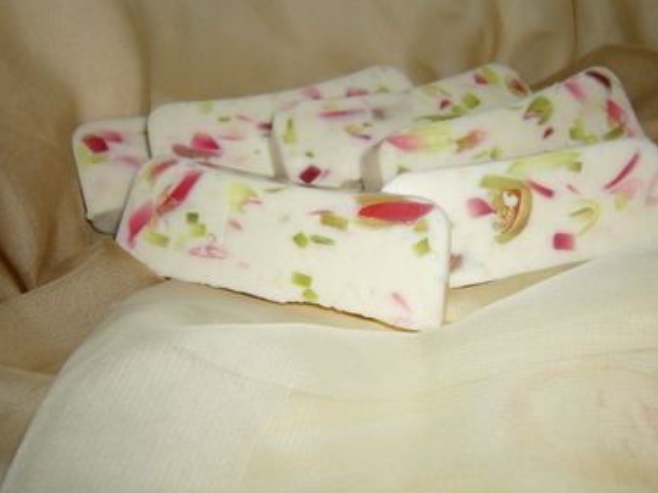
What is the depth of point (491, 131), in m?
0.25
